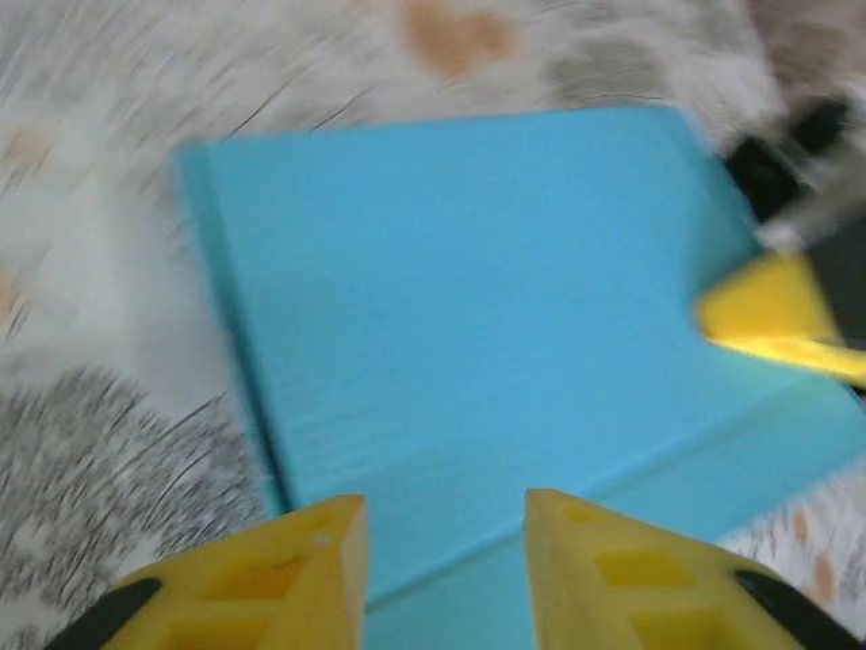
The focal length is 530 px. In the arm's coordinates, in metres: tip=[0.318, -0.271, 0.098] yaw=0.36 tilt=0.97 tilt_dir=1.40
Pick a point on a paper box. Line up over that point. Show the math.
Paper box: pixel (474, 299)
Spot straight below the gripper: (283, 518)
Gap right in the image ≈ 0.040 m
Gap up in the image ≈ 0.064 m
Image right, in the arm's axes = (cos(yaw), sin(yaw)) = (cos(0.36), sin(0.36)) = (0.936, 0.352)
Image up, in the arm's axes = (-sin(yaw), cos(yaw)) = (-0.352, 0.936)
Move = gap right × image right + gap up × image up = 0.040 × (0.936, 0.352) + 0.064 × (-0.352, 0.936) = (0.015, 0.074) m
New position = tip + move = (0.318, -0.271) + (0.015, 0.074) = (0.333, -0.197) m
Length of the move = √(0.015² + 0.074²) = 0.076 m
Lined up before moving (within 0.02 m)? 0.076 ≥ 0.02, so no
